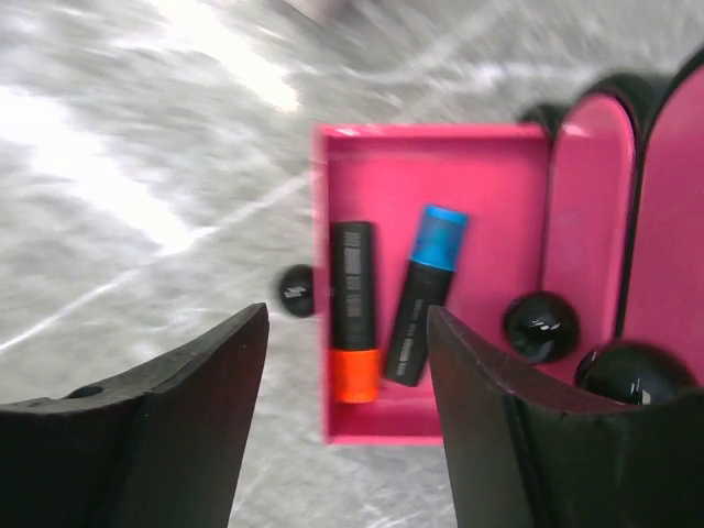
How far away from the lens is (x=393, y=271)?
9.96 inches

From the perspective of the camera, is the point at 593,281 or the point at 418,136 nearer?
the point at 593,281

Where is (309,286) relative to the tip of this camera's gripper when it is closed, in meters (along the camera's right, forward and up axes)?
(-0.021, 0.079, 0.006)

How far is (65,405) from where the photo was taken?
0.208 feet

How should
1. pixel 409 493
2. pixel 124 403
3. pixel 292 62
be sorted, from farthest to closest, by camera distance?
pixel 409 493, pixel 292 62, pixel 124 403

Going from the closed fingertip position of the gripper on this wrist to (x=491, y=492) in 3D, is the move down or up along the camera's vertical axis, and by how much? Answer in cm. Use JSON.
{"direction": "down", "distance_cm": 2.2}

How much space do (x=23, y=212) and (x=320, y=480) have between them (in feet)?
0.803

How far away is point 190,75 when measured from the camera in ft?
0.779

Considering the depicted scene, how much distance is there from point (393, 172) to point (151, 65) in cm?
14.6

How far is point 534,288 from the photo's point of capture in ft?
0.837

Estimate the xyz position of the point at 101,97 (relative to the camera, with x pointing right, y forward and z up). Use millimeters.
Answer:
(-143, 237, 91)

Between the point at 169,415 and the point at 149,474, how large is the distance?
10 millimetres

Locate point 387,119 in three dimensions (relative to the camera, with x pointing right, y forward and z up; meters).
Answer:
(0.016, 0.248, 0.082)

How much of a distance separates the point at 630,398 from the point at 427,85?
19.4 centimetres

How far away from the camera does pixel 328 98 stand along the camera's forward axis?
244mm

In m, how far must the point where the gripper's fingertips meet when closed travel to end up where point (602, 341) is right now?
0.093

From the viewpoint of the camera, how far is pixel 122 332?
10.28 inches

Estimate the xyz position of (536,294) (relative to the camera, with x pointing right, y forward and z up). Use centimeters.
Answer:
(7.1, 17.5, -1.3)

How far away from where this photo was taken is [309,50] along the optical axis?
0.784 feet

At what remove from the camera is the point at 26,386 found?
0.865 ft

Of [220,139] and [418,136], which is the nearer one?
[418,136]

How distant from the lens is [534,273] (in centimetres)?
25.4

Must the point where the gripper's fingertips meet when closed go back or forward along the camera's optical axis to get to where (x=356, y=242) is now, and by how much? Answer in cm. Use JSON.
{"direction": "forward", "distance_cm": 8.8}

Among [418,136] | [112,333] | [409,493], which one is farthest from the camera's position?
[409,493]

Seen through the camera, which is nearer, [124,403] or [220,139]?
[124,403]

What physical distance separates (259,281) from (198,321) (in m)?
0.045

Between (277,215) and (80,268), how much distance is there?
121 mm
